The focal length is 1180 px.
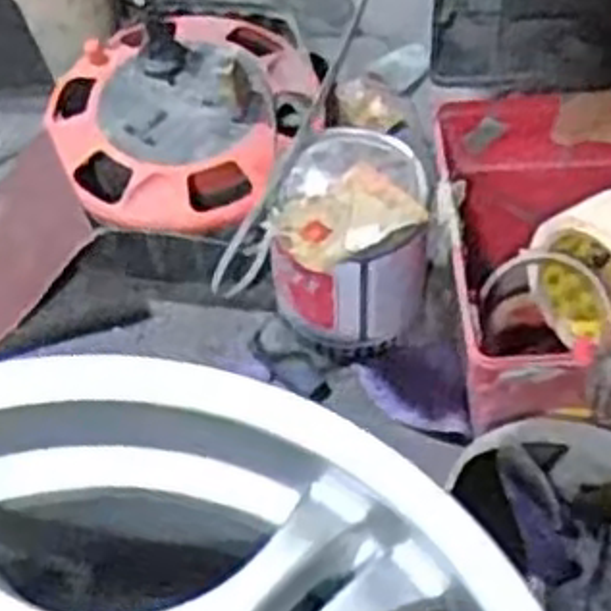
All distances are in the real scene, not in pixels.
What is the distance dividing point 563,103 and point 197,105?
0.26 m

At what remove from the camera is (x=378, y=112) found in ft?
3.02

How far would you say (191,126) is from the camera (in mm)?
805

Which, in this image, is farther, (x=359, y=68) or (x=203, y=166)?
(x=359, y=68)

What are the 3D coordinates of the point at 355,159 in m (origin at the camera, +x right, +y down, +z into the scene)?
(0.031, -0.092, 0.736)

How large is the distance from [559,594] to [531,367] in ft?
0.53

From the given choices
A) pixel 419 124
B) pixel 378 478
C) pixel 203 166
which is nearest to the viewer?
pixel 378 478

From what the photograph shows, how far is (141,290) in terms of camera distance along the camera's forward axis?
0.83 metres

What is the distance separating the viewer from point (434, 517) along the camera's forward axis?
53.2 cm

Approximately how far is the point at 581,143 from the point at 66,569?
1.358 ft

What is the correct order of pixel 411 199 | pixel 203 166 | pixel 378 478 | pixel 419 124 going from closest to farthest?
pixel 378 478, pixel 411 199, pixel 203 166, pixel 419 124

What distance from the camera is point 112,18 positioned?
0.90 meters

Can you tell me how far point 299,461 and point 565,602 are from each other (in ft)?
0.75

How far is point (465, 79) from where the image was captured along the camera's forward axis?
733mm

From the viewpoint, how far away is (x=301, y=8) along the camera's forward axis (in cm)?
98.8

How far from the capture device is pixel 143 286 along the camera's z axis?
32.47 inches

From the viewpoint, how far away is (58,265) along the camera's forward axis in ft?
2.62

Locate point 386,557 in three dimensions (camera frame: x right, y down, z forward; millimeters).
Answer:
(37, 115, 549)

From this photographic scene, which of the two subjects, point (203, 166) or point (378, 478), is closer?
point (378, 478)

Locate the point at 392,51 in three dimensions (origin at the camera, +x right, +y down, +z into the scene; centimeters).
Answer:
(7.0, -20.7, 94.5)

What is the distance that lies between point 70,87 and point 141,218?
132 mm

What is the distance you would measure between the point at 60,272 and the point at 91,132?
0.10m
